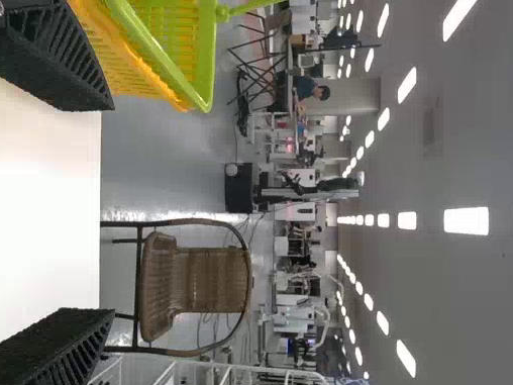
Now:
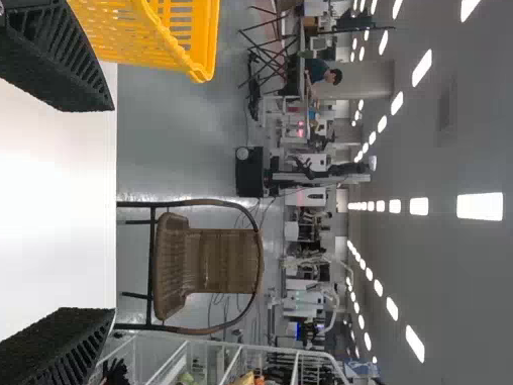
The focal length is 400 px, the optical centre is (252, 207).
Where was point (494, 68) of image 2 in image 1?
[476, 85]
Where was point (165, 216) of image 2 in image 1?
[152, 236]
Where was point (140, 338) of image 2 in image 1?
[127, 360]
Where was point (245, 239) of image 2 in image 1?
[234, 258]
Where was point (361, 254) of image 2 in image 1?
[351, 268]
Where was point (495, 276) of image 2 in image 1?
[483, 290]
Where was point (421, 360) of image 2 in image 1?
[413, 375]
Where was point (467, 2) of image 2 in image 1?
[448, 23]
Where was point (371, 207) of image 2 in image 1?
[360, 221]
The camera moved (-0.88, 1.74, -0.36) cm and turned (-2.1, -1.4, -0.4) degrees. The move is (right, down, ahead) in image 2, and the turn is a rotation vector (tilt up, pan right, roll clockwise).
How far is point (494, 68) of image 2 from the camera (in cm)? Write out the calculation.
In image 1: (476, 85)
Lens distortion: small
Without the rotation = (476, 85) rotated by (2.1, 1.4, 0.4) degrees = (493, 69)
Disparity in x = 493 − 494 = -1 px, too small to triangulate
Estimated depth ≈ 398.2 cm
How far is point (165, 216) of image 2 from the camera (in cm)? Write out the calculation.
In image 1: (152, 236)
Lens distortion: small
Without the rotation = (152, 236) rotated by (2.1, 1.4, 0.4) degrees = (162, 221)
Disparity in y = 221 − 216 = 5 px, too small to triangulate
Estimated depth ≈ 157.3 cm
